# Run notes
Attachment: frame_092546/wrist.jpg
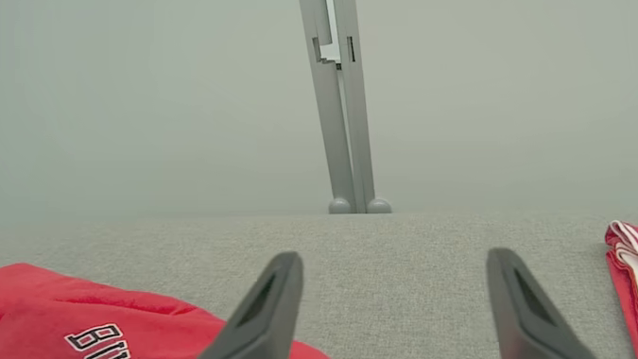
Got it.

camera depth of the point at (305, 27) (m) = 0.711
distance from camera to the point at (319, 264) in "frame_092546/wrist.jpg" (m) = 0.398
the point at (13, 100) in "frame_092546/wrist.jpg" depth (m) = 0.897
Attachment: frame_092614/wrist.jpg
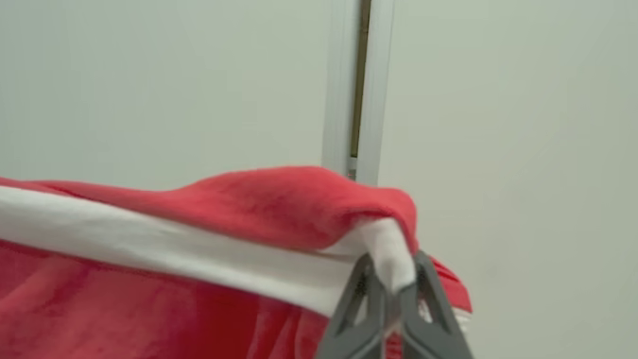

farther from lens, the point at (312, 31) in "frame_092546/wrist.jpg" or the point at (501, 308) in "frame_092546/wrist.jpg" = point at (312, 31) in "frame_092546/wrist.jpg"
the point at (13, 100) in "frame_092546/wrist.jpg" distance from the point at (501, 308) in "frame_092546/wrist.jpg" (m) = 1.003
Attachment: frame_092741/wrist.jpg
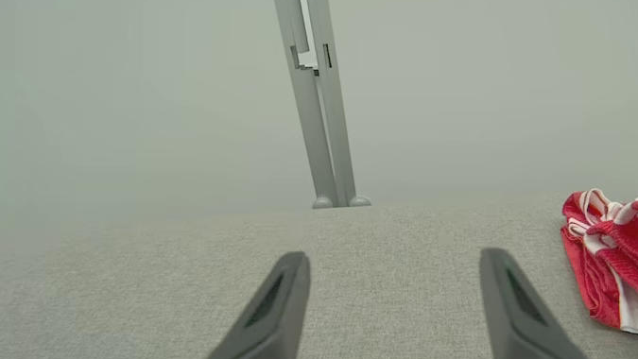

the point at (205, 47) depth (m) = 0.794
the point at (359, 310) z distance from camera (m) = 0.347
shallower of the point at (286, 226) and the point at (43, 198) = point at (286, 226)
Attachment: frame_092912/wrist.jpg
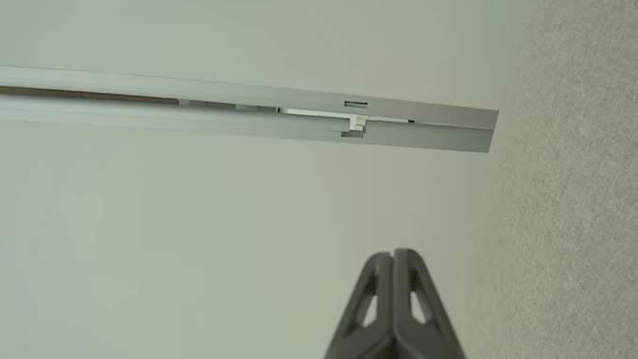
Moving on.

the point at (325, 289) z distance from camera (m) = 0.912
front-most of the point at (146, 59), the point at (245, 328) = point at (146, 59)
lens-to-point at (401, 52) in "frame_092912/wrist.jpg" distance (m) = 0.685
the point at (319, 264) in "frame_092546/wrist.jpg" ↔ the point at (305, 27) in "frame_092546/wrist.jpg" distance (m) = 0.429
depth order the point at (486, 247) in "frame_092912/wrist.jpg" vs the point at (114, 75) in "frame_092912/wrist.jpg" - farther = point at (114, 75) in "frame_092912/wrist.jpg"
